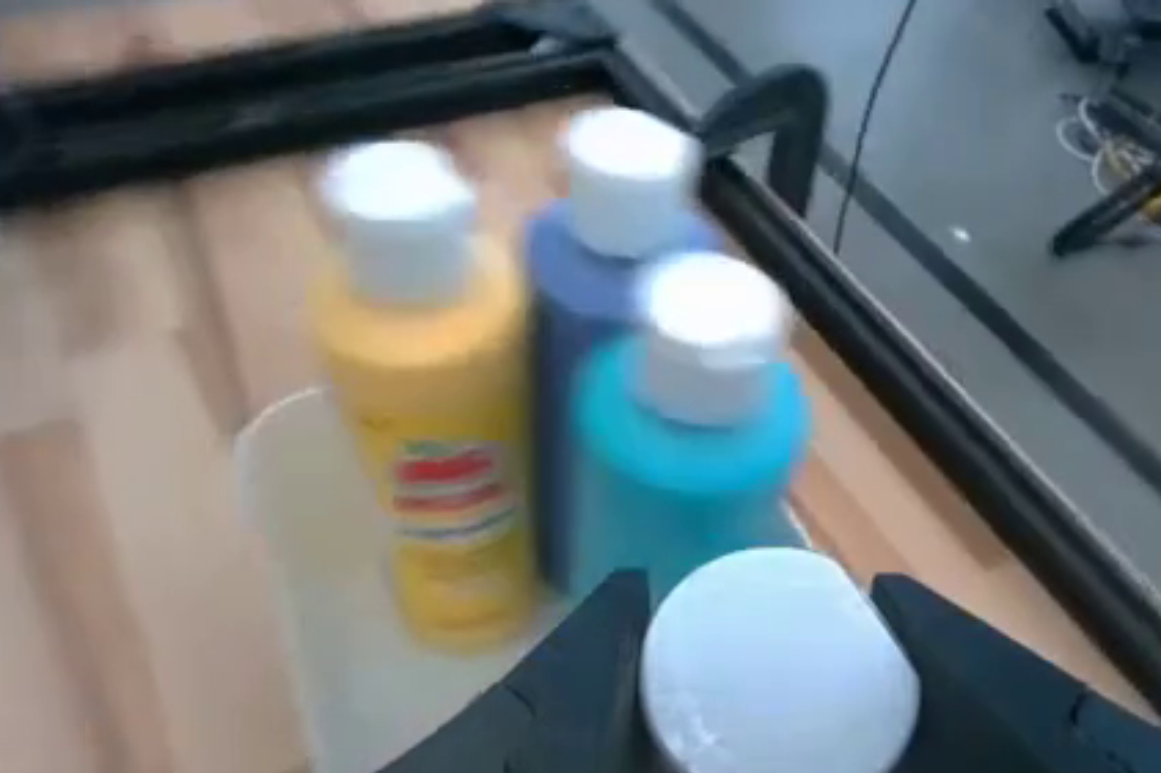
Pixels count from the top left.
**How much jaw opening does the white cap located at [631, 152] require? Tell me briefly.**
Best guess: 2.9 cm.

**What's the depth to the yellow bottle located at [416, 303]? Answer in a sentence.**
I'd estimate 19.4 cm.

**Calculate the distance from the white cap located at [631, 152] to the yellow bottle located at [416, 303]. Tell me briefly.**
~5.9 cm

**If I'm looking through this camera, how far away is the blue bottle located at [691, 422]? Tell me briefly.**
About 17.9 cm.

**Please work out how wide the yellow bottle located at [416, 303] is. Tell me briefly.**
Around 4.4 cm, I'd say.

